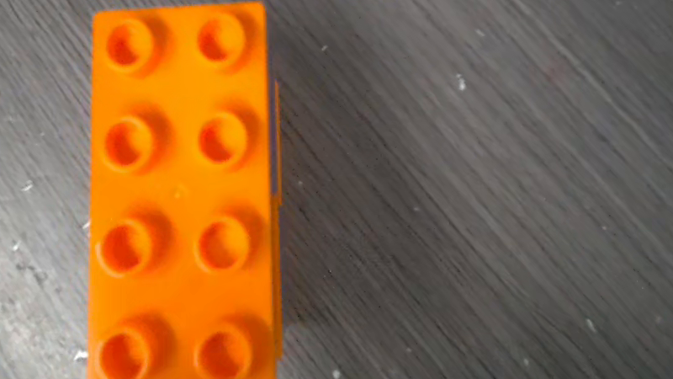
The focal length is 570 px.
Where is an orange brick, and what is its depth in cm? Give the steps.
Location: (184, 287)
Edges: (91, 202), (278, 202)
Size in pixels = 278 - 91 = 187 px
Actual size: about 3.1 cm
Depth = focal length * actual size / size in pixels = 570 * 3.1 / 187 = 9.4 cm
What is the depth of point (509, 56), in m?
0.157
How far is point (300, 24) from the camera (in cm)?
16.5
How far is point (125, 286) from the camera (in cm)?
9.2
